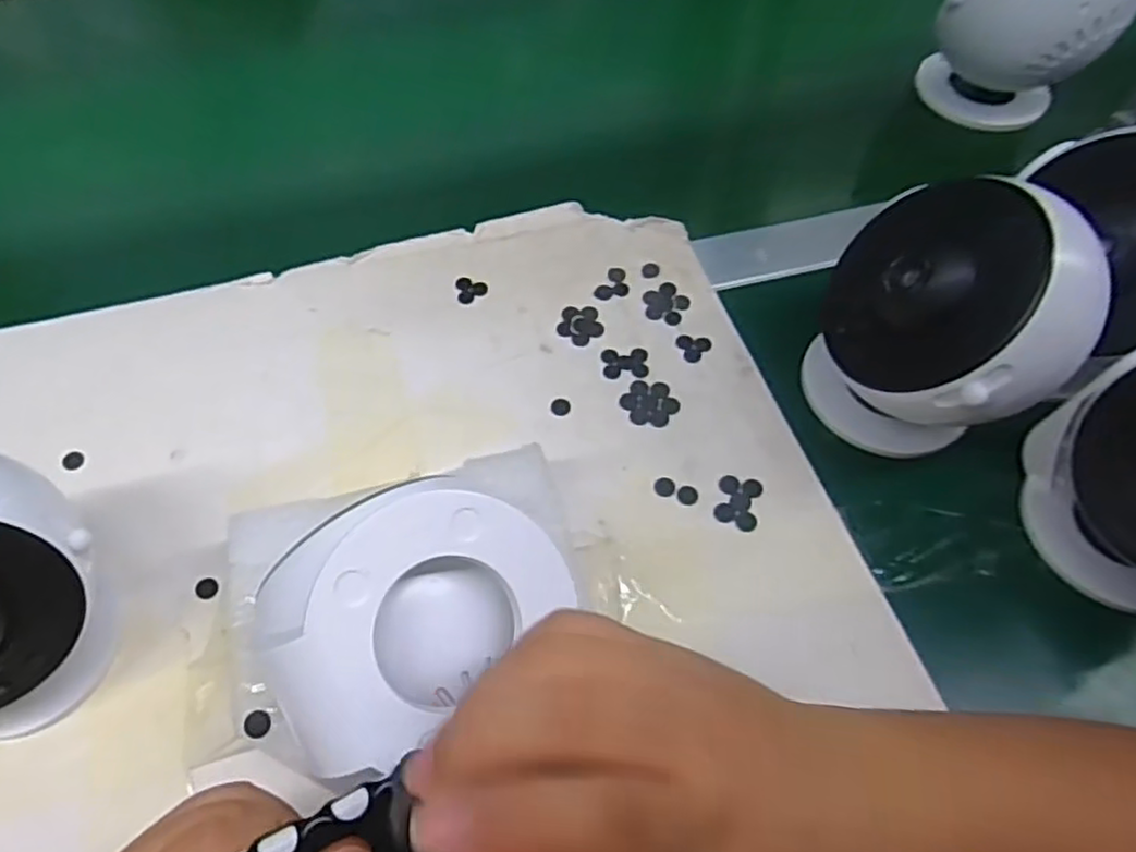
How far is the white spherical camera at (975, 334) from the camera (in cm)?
34.8
